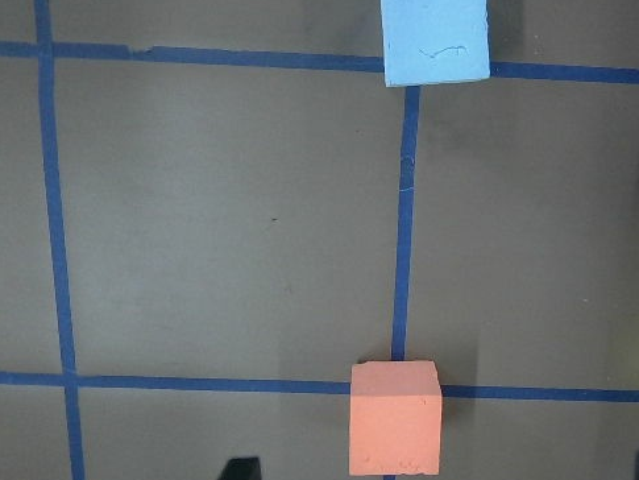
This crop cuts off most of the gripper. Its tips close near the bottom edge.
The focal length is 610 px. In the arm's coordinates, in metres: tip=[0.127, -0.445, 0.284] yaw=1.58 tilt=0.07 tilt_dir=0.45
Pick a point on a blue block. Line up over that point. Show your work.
Blue block: pixel (432, 12)
Spot straight below the gripper: (404, 256)
Offset right in the image ≈ 0.018 m
Offset up in the image ≈ 0.157 m
Image right, in the arm's axes = (cos(yaw), sin(yaw)) = (cos(1.58), sin(1.58)) = (-0.009, 1.000)
Image up, in the arm's axes = (-sin(yaw), cos(yaw)) = (-1.000, -0.009)
Move = offset right * image right + offset up * image up = 0.018 * (-0.009, 1.000) + 0.157 * (-1.000, -0.009) = (-0.157, 0.017) m
Target = tip + move = (0.127, -0.445) + (-0.157, 0.017) = (-0.030, -0.428) m
Length of the move = sqrt((-0.157)^2 + 0.017^2) = 0.158 m
Lined up to begin with (within 0.02 m)? 0.158 >= 0.02, so no
